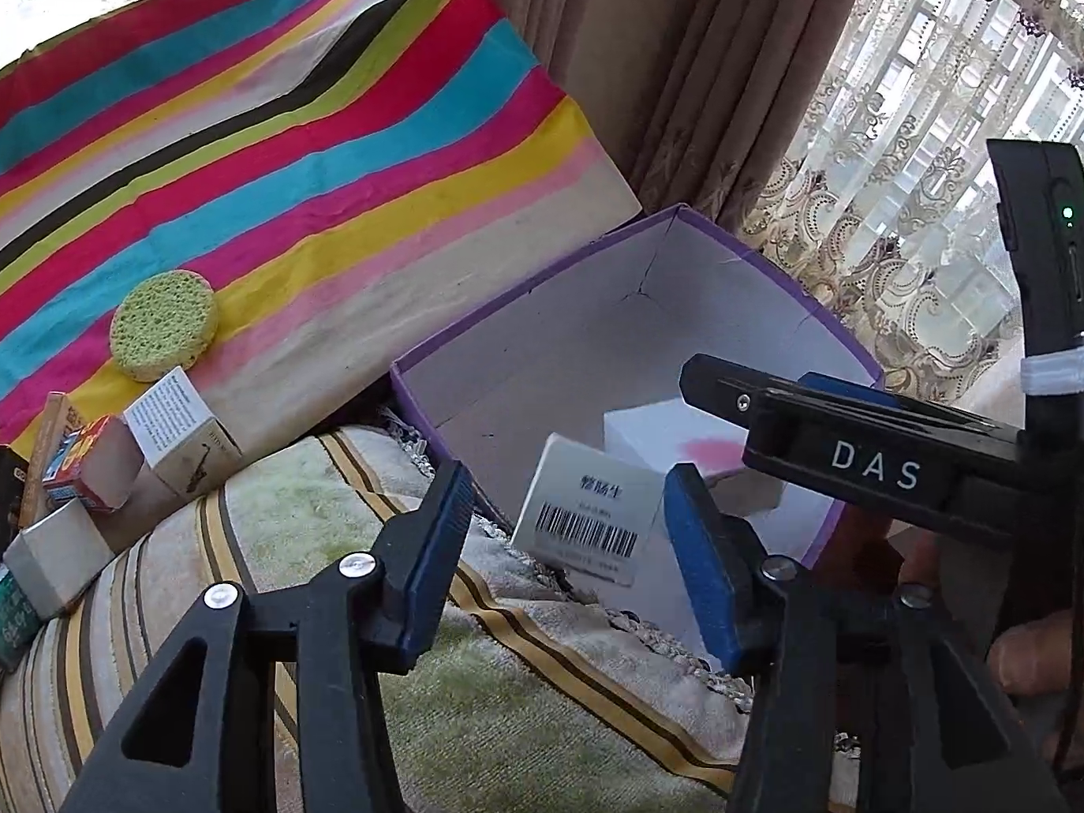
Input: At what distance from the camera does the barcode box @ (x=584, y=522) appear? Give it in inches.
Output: 4.5 inches or so.
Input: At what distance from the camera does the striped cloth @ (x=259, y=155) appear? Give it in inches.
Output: 13.4 inches or so.
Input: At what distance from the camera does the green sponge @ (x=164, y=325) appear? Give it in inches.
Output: 8.1 inches or so.
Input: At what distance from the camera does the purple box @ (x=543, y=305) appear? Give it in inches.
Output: 13.4 inches or so.
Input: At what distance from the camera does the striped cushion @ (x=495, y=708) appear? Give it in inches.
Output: 3.6 inches or so.
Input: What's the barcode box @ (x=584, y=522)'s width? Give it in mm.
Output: I'd put it at 32 millimetres.
